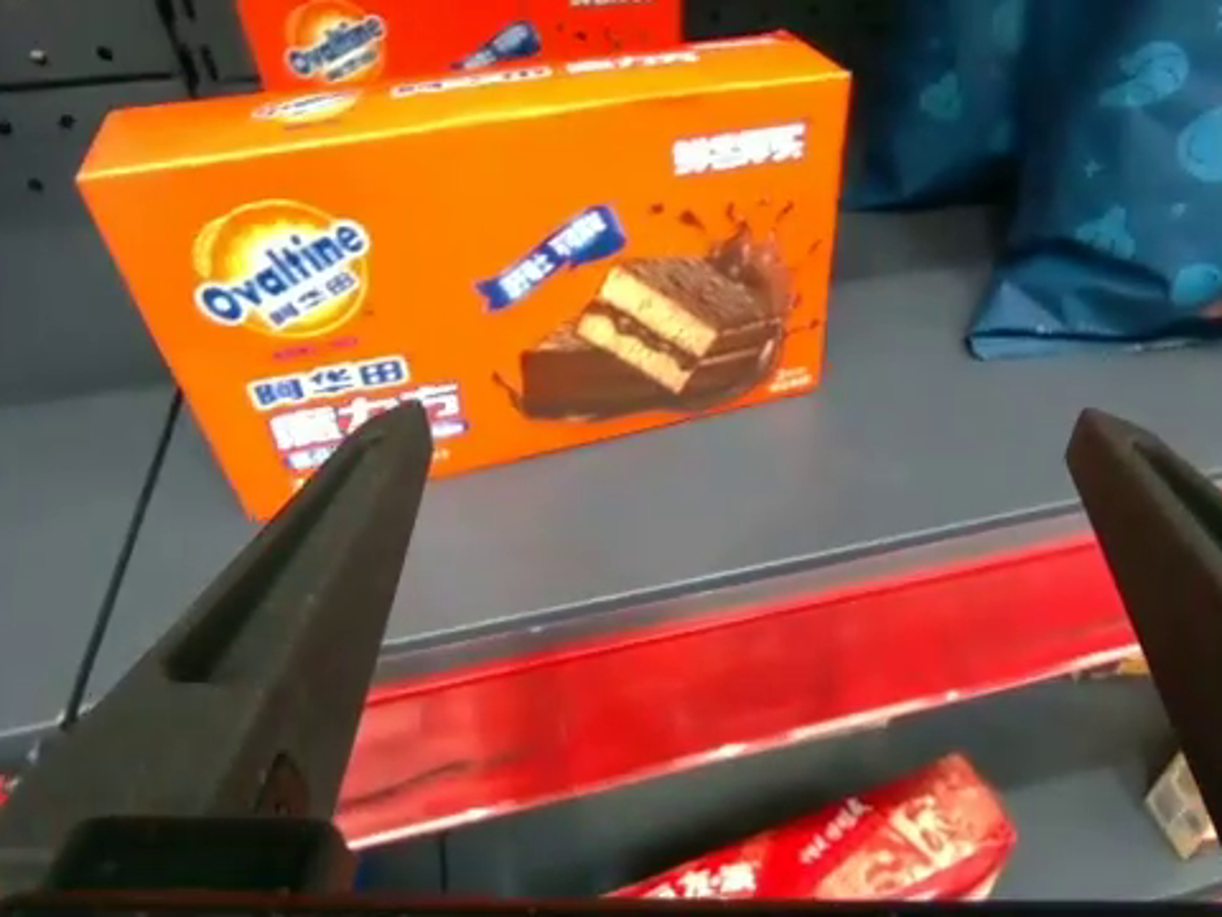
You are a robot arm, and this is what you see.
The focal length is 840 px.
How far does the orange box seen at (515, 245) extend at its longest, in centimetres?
Roughly 19.9 cm.
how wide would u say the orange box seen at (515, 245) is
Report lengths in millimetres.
Roughly 118 mm.
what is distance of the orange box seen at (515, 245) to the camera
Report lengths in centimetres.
Roughly 23.7 cm.
